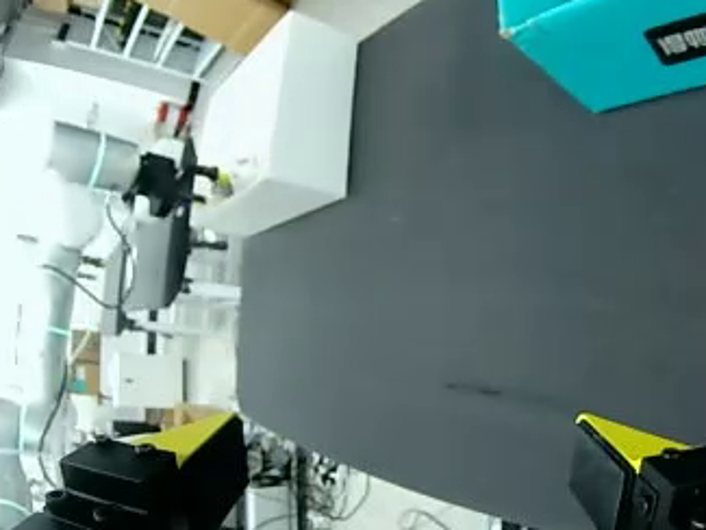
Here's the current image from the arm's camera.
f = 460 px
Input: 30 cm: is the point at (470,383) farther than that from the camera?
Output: Yes.
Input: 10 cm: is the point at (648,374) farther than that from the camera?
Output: Yes.
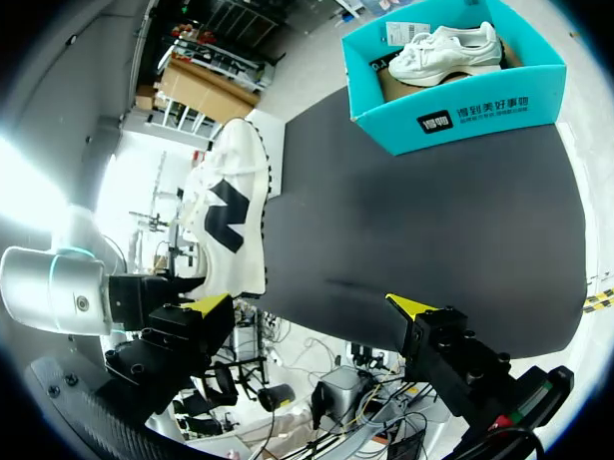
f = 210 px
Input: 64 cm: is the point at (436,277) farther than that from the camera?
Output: No.
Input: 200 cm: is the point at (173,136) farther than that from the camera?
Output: Yes.
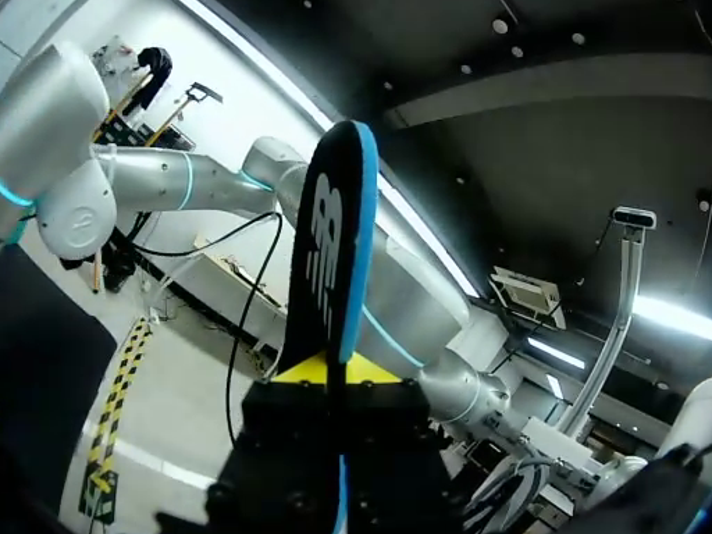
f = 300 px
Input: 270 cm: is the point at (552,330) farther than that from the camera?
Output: Yes.
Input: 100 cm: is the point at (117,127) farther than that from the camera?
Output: Yes.
